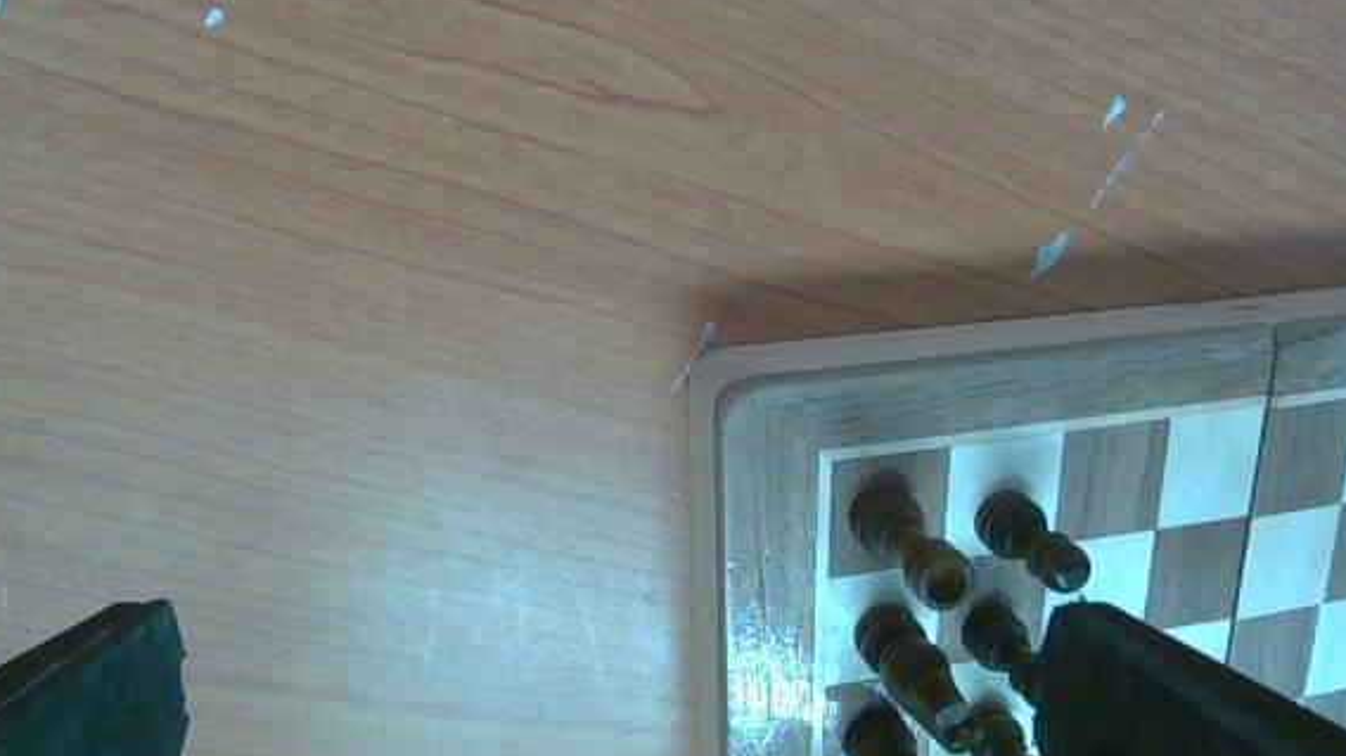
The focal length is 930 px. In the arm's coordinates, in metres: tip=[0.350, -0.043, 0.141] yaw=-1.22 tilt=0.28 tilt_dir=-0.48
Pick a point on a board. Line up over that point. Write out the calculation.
Board: at (1190, 439)
Where the gripper would land: (496, 345)
Gap right in the image ≈ 0.169 m
Gap up in the image ≈ -0.027 m
Image right, in the arm's axes = (cos(yaw), sin(yaw)) = (cos(-1.22), sin(-1.22)) = (0.344, -0.939)
Image up, in the arm's axes = (-sin(yaw), cos(yaw)) = (0.939, 0.344)
Move = gap right × image right + gap up × image up = 0.169 × (0.344, -0.939) + (-0.027) × (0.939, 0.344) = (0.033, -0.168) m
New position = tip + move = (0.350, -0.043) + (0.033, -0.168) = (0.383, -0.211) m
Length of the move = √(0.033² + (-0.168)²) = 0.171 m
Lined up already (within 0.02 m)? 0.171 ≥ 0.02, so no
